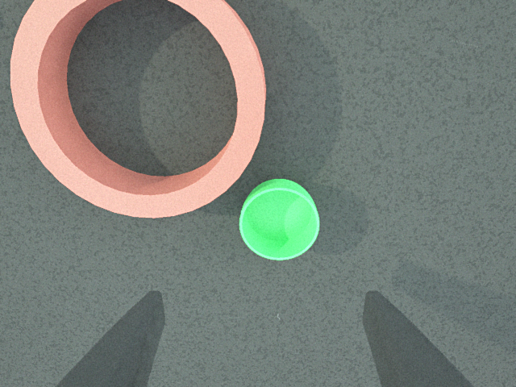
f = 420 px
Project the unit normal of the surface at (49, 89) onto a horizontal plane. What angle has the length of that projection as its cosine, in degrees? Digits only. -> 0
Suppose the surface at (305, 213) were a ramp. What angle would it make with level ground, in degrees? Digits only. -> 0
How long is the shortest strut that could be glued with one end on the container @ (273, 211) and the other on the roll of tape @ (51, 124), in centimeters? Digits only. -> 1.1
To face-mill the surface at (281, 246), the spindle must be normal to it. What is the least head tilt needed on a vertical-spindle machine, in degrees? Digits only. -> 83
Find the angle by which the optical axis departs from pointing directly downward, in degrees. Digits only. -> 21
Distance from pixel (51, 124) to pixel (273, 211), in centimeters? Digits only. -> 10.0
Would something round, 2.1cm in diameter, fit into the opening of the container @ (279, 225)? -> Yes
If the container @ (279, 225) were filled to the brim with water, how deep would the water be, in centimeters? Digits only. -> 1.4
